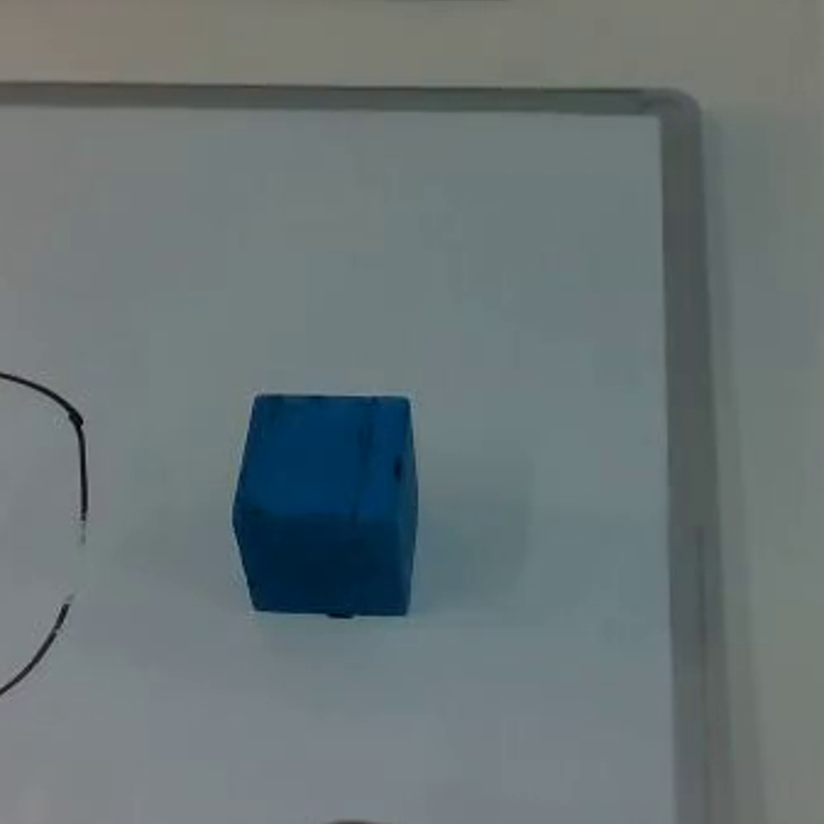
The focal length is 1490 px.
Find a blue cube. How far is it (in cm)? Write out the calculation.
Location: (328, 504)
Edges: (322, 614), (328, 397)
Size in pixels = √((328 − 322)² + (614 − 397)²) = 217 px
Real size ≈ 6.8 cm
Distance = focal length × real size ÷ size in pixels = 1490 × 6.8 ÷ 217 = 46.7 cm
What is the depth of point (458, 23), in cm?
69.1
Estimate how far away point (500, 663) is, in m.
0.456
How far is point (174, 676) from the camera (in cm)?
45.8
